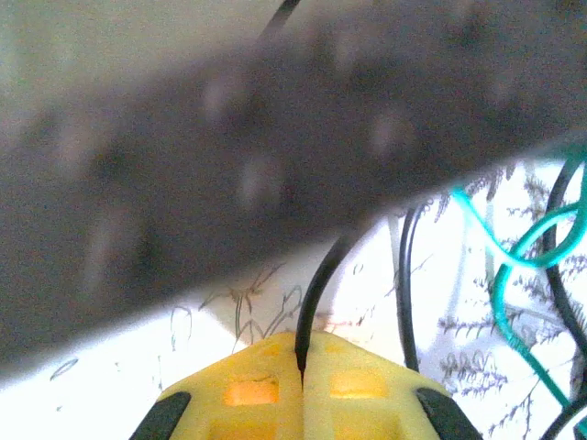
How far from the camera would you say the surface at [161, 262] is? Answer: Approx. 9.6 centimeters
What depth would a depth sensor at the camera report for the surface at [475, 56]? Answer: Approx. 11.2 centimeters
Depth of the surface at [318, 143] from the viewer? Answer: Approx. 10.4 centimeters
Please determine how far apart the surface at [371, 326] and the surface at [492, 82] are. Answer: Approx. 8.4 centimeters
How much is the distance from the surface at [438, 310] to the surface at [475, 56]? Answer: Approx. 8.0 centimeters
